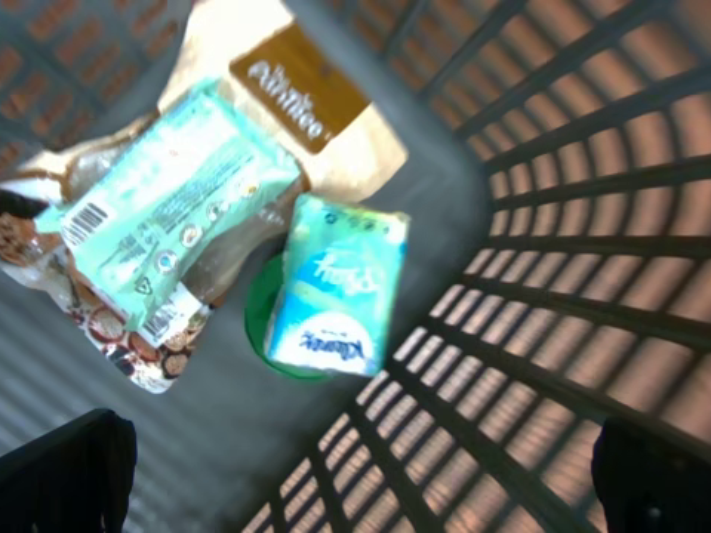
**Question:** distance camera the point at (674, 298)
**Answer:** 173 millimeters

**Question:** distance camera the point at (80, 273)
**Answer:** 266 millimeters

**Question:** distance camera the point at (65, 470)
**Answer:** 77 millimeters

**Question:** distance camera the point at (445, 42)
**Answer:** 268 millimeters

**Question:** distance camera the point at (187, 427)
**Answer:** 314 millimeters

